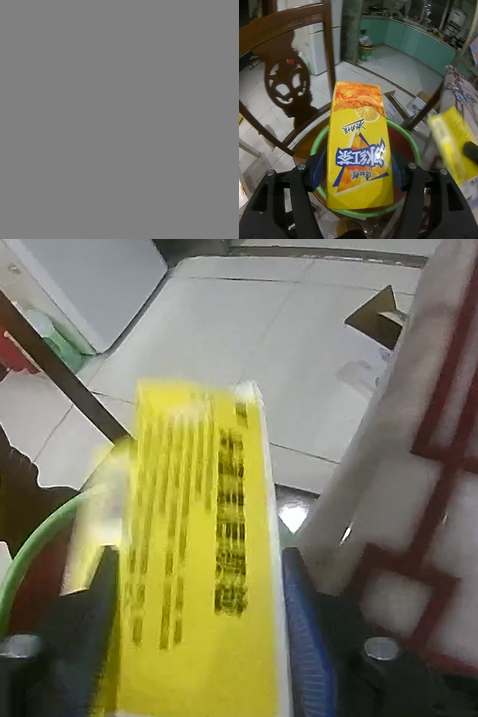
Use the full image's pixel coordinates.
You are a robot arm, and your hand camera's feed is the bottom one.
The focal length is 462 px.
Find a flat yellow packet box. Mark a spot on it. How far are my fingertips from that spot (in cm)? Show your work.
Where the fingertips would meet: pixel (201, 575), depth ≈ 12.9 cm
Flat yellow packet box: pixel (201, 580), depth ≈ 10.2 cm
Forward = object depth − fingertip depth = 10.2 − 12.9 = -2.7 cm
Right of the fingertips ≈ 0.0 cm
Down from the fingertips ≈ -0.6 cm
Distance = √(forward² + right² + down²) = √((-2.7)² + 0.0² + (-0.6)²) = 2.8 cm
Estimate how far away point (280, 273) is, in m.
1.480
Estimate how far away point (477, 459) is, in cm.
16.9
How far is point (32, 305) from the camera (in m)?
1.524
